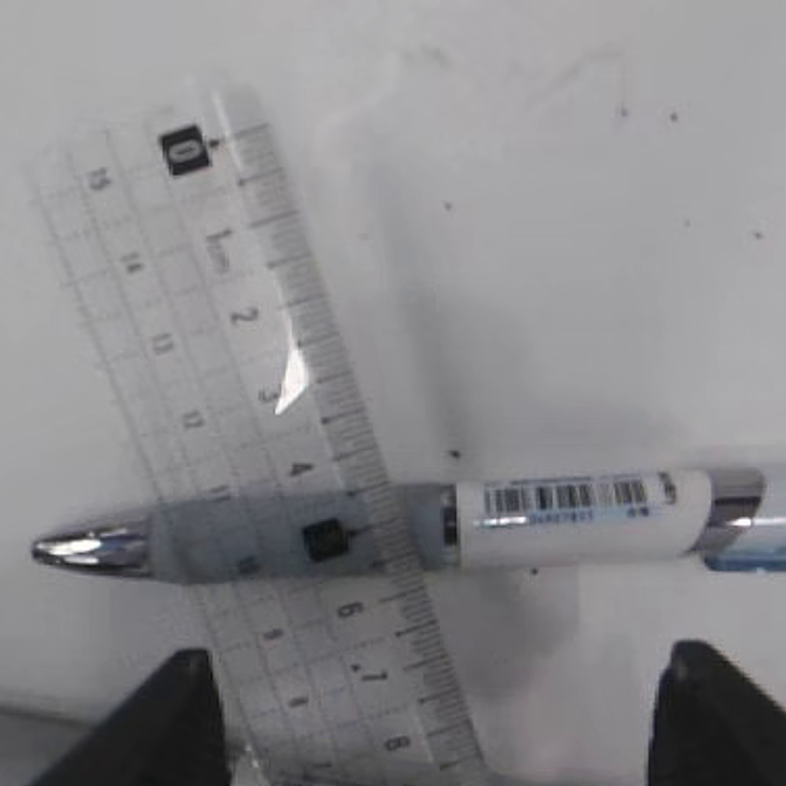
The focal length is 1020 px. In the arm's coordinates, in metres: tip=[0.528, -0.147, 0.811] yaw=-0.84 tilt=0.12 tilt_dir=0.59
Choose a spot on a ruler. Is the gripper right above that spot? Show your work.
Ruler: pixel (276, 480)
Spot straight below the gripper: (430, 613)
Error right in the picture ≈ -0.019 m
Error up in the picture ≈ 0.019 m
Picture right, in the arm's axes = (cos(yaw), sin(yaw)) = (cos(-0.84), sin(-0.84)) = (0.667, -0.745)
Picture up, in the arm's axes = (-sin(yaw), cos(yaw)) = (0.745, 0.667)
Move = error right × picture right + error up × picture up = -0.019 × (0.667, -0.745) + 0.019 × (0.745, 0.667) = (0.001, 0.027) m
Target = tip + move = (0.528, -0.147) + (0.001, 0.027) = (0.529, -0.120) m
Distance to move = √(0.001² + 0.027²) = 0.027 m
Lined up (within 0.02 m)? 0.027 ≥ 0.02, so no
